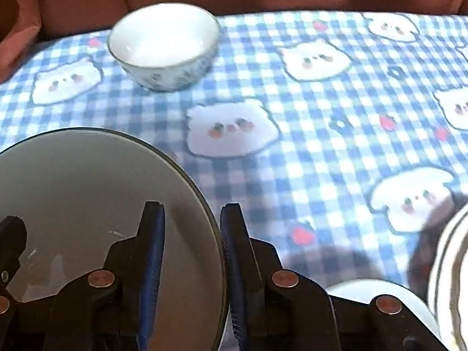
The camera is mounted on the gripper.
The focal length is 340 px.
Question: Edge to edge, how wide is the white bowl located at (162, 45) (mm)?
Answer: Roughly 122 mm

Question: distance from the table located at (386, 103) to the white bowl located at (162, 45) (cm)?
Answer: Roughly 28.9 cm

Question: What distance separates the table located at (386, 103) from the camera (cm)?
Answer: Roughly 37.2 cm

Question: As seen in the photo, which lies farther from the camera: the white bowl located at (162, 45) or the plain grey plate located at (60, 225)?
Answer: The white bowl

